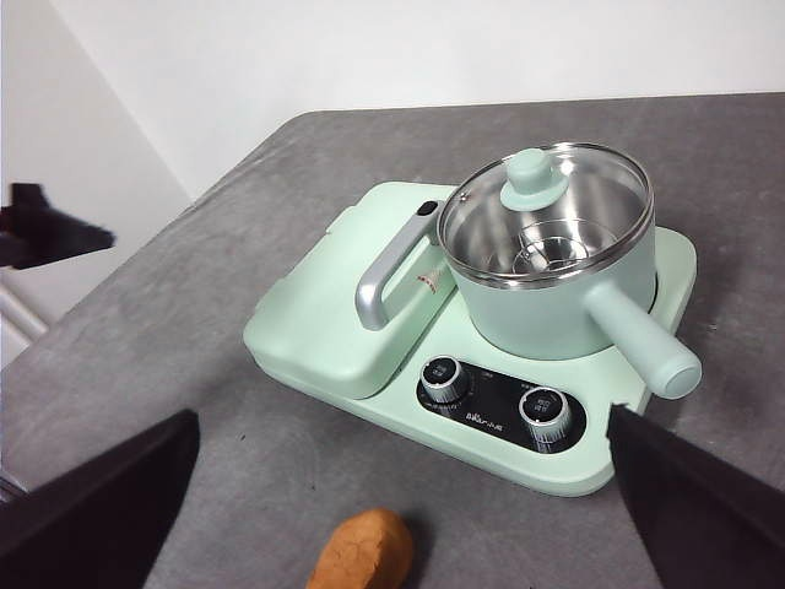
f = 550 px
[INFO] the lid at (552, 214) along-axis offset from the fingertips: 30.7 cm
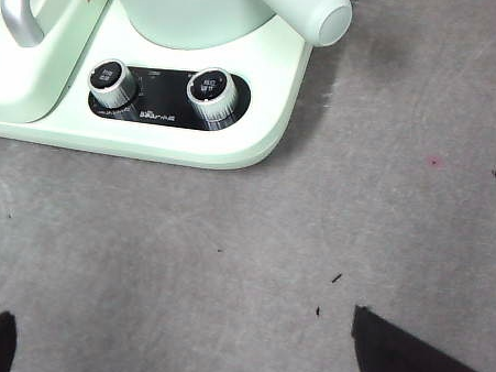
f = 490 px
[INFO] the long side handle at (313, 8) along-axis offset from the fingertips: 20.0 cm
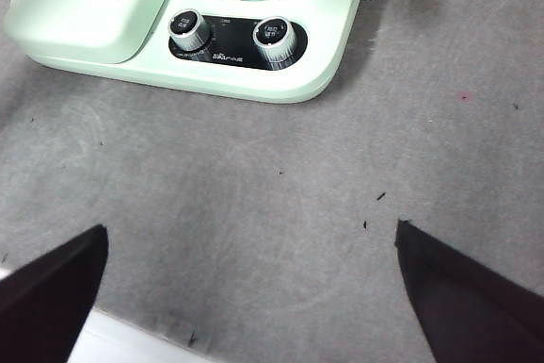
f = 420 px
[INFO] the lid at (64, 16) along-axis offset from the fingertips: 32.5 cm
